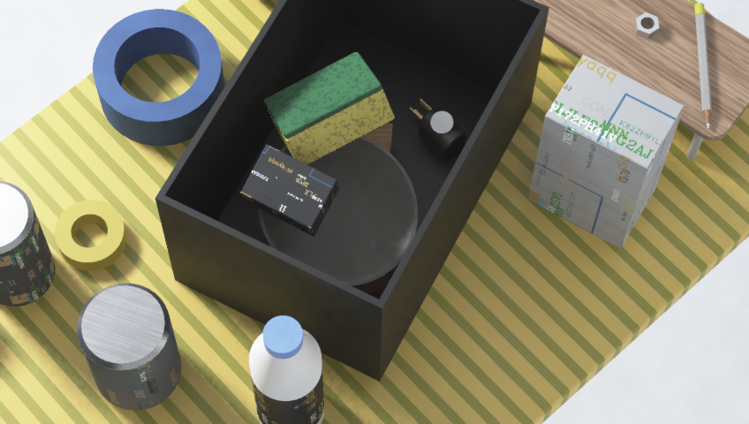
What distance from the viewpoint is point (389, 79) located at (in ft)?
5.411

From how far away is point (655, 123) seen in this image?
4.769 ft

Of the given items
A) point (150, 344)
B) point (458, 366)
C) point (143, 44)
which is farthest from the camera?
point (143, 44)

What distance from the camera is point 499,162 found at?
1.619m

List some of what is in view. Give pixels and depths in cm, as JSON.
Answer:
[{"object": "nut", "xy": [649, 20], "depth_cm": 159.6}, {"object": "box", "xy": [290, 190], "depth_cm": 145.0}]

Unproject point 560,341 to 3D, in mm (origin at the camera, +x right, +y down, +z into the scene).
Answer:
(159, 111, 1549)

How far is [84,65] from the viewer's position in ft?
8.931

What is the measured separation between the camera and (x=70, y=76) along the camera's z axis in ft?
8.906

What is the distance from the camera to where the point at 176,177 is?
1.423 m

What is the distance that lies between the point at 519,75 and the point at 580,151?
85 millimetres

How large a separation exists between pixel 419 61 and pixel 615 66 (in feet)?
0.607

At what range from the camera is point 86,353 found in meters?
1.428

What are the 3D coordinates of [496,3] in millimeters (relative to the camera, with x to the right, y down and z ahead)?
(102, -174, 1513)

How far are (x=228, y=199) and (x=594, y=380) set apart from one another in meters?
1.058

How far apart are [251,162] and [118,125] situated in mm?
123

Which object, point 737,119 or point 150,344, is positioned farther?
point 737,119

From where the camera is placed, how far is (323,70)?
4.947 feet

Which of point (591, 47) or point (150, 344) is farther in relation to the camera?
point (591, 47)
